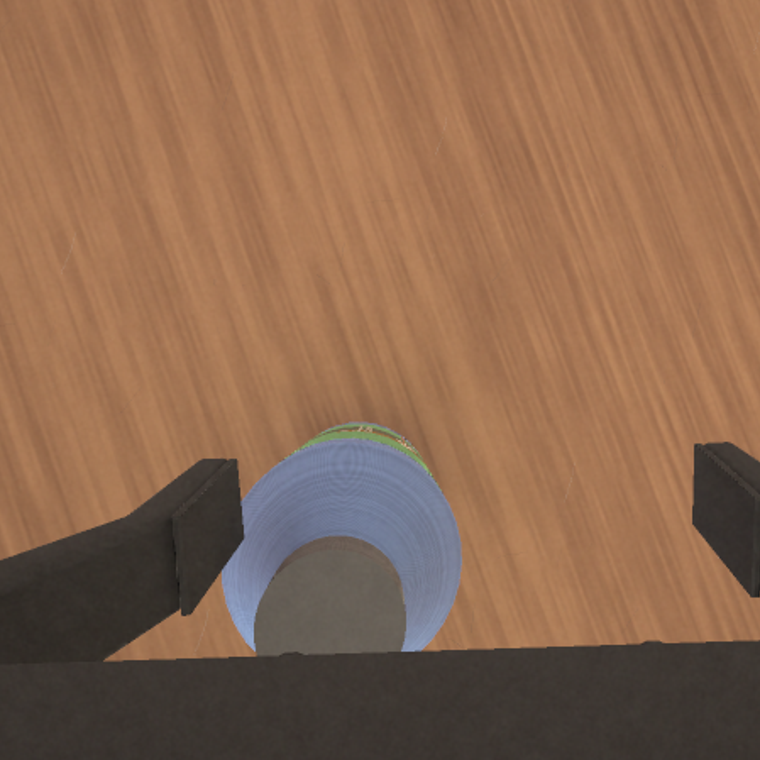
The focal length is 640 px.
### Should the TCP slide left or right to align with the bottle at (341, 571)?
For the bottle at (341, 571), it's left.

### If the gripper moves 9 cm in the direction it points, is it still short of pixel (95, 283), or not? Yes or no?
Yes

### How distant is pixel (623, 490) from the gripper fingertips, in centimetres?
17.7 cm away.

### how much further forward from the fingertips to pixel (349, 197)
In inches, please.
Close to 6.5 in.

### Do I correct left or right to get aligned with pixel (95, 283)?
Hmm, left.

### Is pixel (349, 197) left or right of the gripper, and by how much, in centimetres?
Roughly 5.2 cm left.

